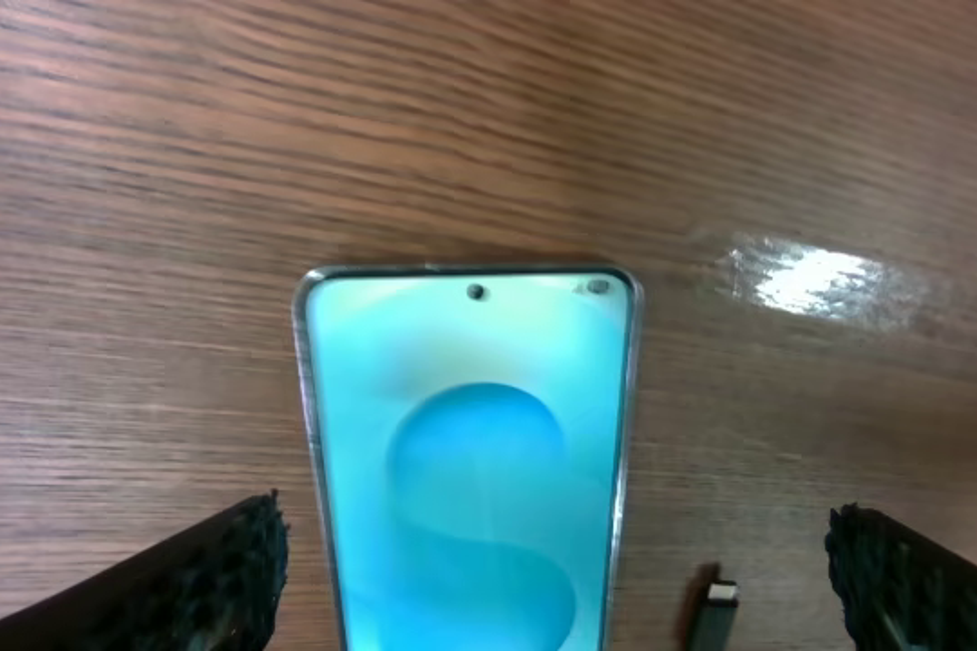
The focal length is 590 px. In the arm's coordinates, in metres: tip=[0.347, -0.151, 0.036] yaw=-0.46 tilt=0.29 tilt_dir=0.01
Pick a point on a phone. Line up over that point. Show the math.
Phone: pixel (467, 362)
Spot straight below the gripper: (521, 421)
Gap right in the picture ≈ -0.012 m
Gap up in the picture ≈ 0.014 m
Picture right, in the arm's axes = (cos(yaw), sin(yaw)) = (cos(-0.46), sin(-0.46)) = (0.896, -0.444)
Picture up, in the arm's axes = (-sin(yaw), cos(yaw)) = (0.444, 0.896)
Move = gap right × picture right + gap up × picture up = -0.012 × (0.896, -0.444) + 0.014 × (0.444, 0.896) = (-0.005, 0.018) m
Goal = tip + move = (0.347, -0.151) + (-0.005, 0.018) = (0.342, -0.133) m
Distance to move = √((-0.005)² + 0.018²) = 0.019 m
Lined up before the move (within 0.02 m)? 0.019 < 0.02, so yes
